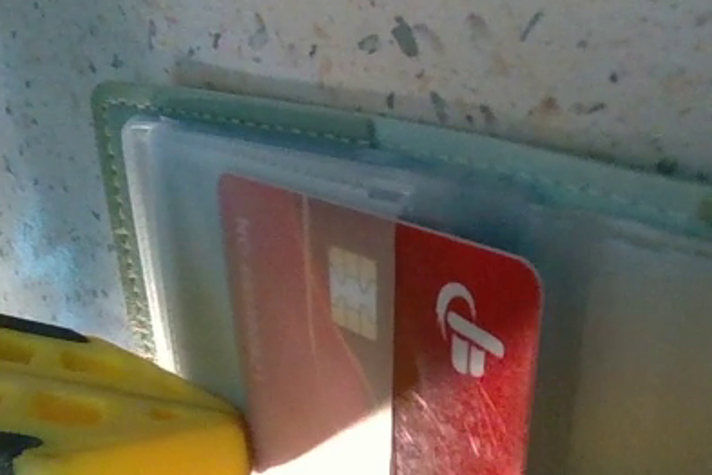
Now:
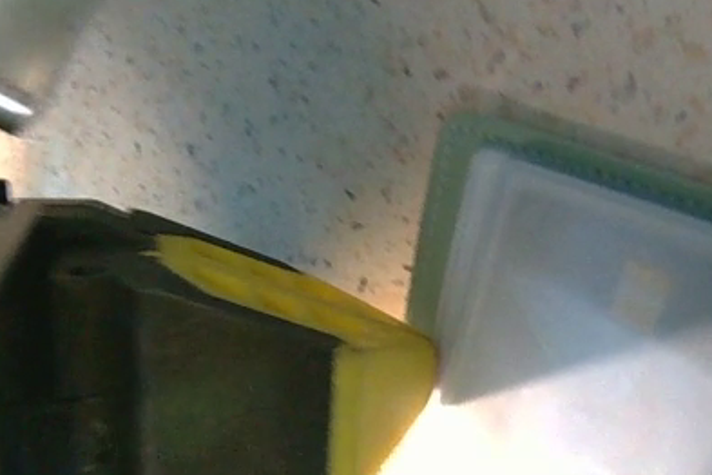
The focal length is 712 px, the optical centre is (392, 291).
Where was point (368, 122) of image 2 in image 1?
[83, 132]
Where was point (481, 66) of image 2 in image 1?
[142, 43]
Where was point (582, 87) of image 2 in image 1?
[224, 43]
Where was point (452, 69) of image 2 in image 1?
[122, 54]
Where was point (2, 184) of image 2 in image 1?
out of view
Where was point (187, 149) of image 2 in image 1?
out of view
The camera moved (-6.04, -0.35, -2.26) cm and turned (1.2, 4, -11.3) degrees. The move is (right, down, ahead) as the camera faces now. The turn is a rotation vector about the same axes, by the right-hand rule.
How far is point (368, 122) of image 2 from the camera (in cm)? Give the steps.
Same point in image 1: (83, 132)
Lens distortion: small
With the camera's turn undone = (83, 132) rotated by (-1.2, -4, 11.3) degrees = (61, 79)
Shift in x = 61 - 368 = -307 px
Pixels from centre = 61 - 392 = -331 px
Depth = (focal length * move right - pixels from centre * move ahead) / shift = (712 * (-6.04) - (-331) * (-2.26)) / (-307) = (-4300.48 - 748.06) / (-307) = -5048.54 / (-307) = 16.4 cm
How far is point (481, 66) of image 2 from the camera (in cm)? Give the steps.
Same point in image 1: (142, 43)
Lens distortion: small
With the camera's turn undone = (142, 43) rotated by (-1.2, -4, 11.3) degrees = (141, 4)
Shift in x = 141 - 481 = -340 px
Pixels from centre = 141 - 392 = -251 px
Depth = (focal length * move right - pixels from centre * move ahead) / shift = (712 * (-6.04) - (-251) * (-2.26)) / (-340) = (-4300.48 - 567.26) / (-340) = -4867.74 / (-340) = 14.3 cm
